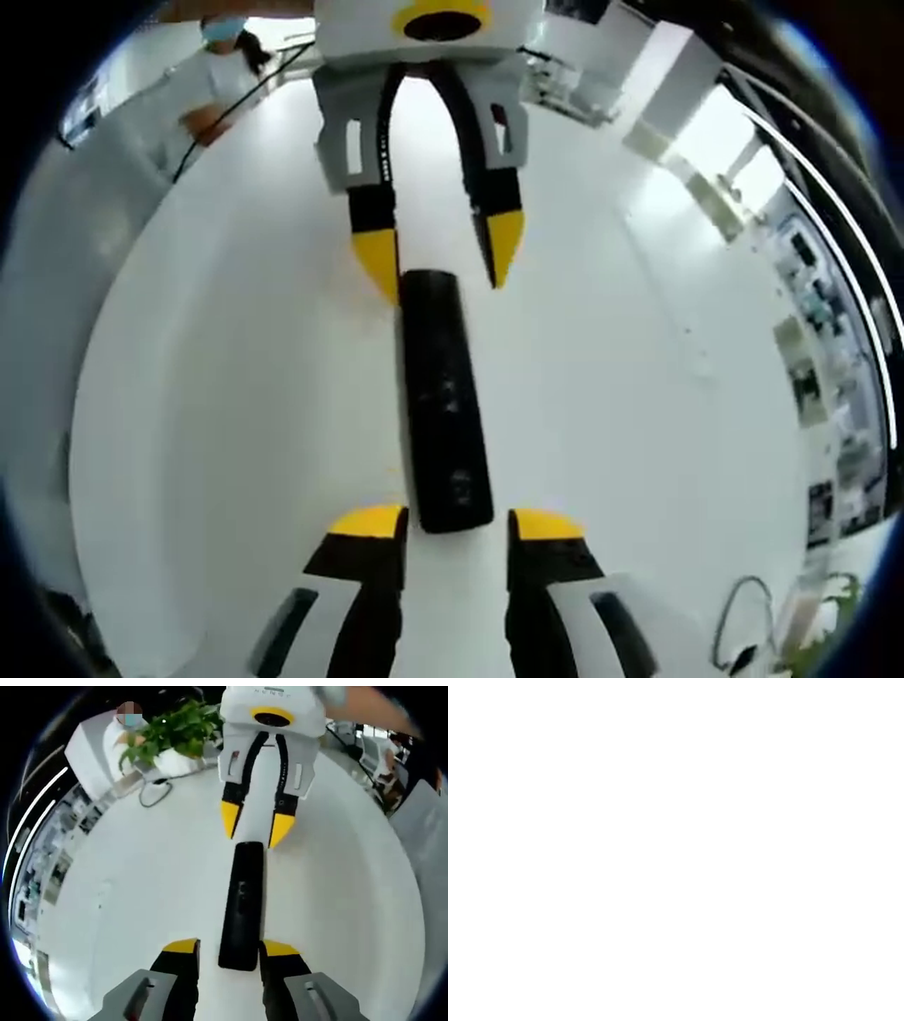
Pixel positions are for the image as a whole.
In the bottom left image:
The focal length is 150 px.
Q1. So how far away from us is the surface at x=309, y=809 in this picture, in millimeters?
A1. 225

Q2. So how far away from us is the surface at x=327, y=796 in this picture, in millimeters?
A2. 238

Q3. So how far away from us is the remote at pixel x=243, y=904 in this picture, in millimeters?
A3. 154

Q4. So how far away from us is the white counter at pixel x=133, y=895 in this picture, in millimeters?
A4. 209

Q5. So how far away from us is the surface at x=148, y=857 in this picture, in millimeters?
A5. 248

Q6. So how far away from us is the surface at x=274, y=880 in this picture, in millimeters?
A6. 173

